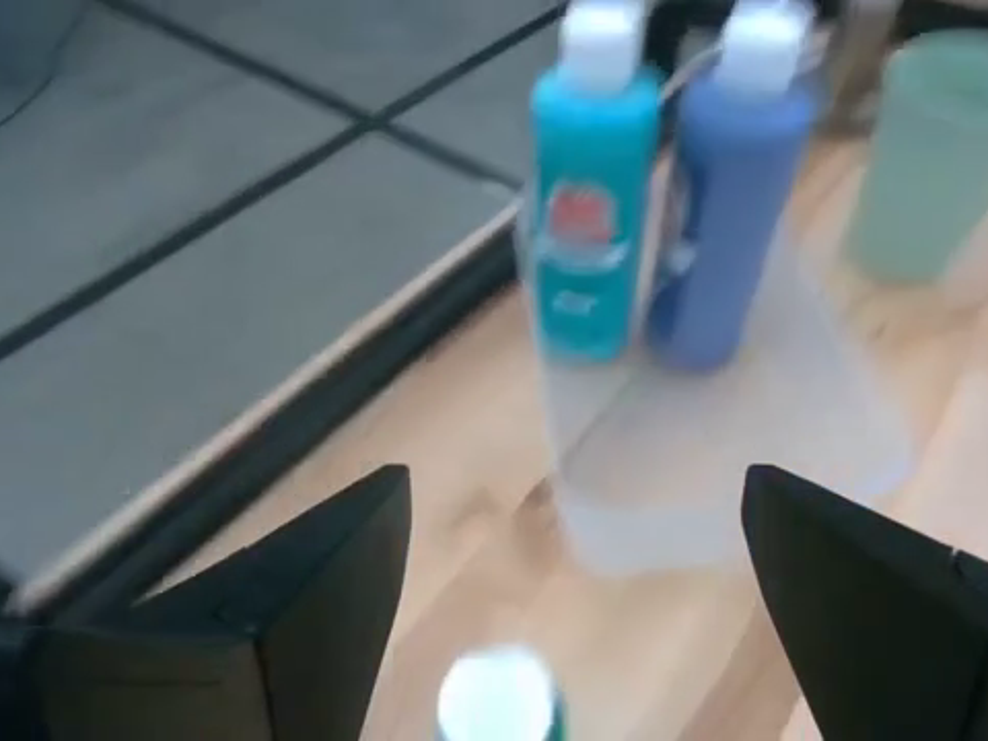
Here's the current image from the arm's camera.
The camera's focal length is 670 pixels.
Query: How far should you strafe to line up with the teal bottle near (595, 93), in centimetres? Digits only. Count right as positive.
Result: 1.4
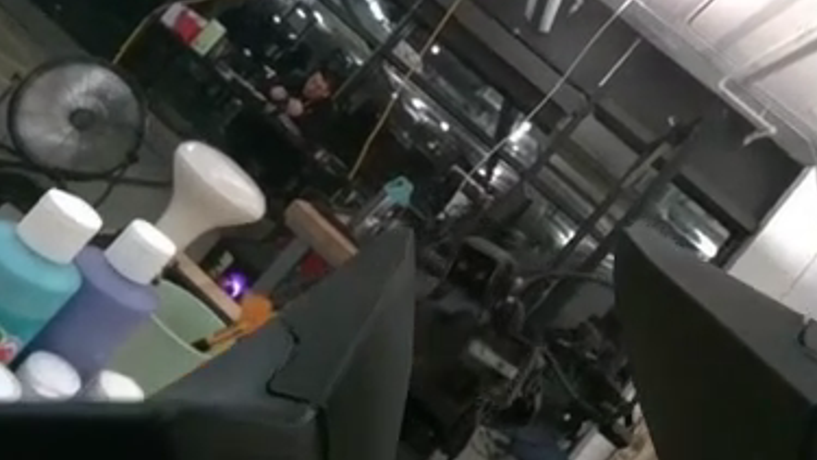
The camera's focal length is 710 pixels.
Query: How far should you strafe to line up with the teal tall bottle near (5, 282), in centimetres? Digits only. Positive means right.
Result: -20.1
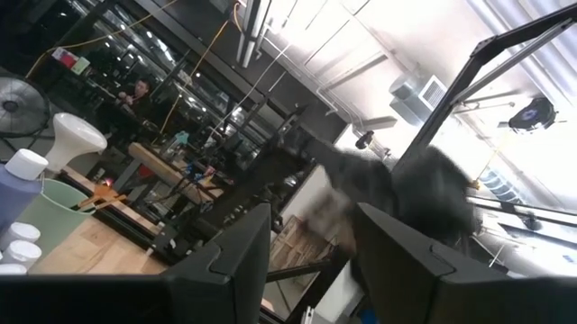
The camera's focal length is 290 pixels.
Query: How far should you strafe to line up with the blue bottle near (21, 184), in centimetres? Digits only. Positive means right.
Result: -27.9
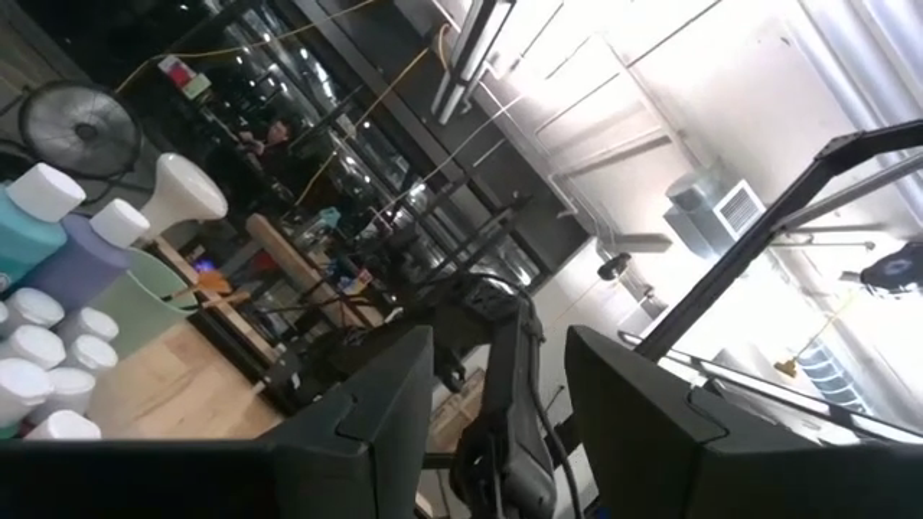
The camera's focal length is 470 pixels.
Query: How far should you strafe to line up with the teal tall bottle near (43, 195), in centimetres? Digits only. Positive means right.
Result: -24.6
